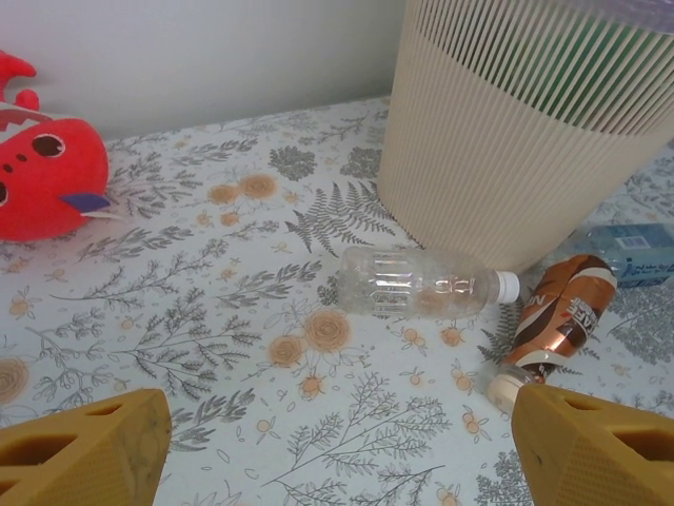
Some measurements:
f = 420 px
The distance between the lens and the surface at <568, 89> is 0.254 m.
From the look of it, the surface at <546, 180> is 0.307 m from the camera.
Depth-wise, of the surface at <390, 80> and the surface at <435, 39>, the nearer is the surface at <435, 39>.
Measured point to point, the surface at <546, 180> and the surface at <377, 397> are 0.216 m apart.
As the crow flies, the surface at <568, 89> to the surface at <557, 375> is 0.252 m.
In camera coordinates, the surface at <557, 375> has a depth of 0.375 m.
The surface at <377, 397> is at a depth of 0.345 m.
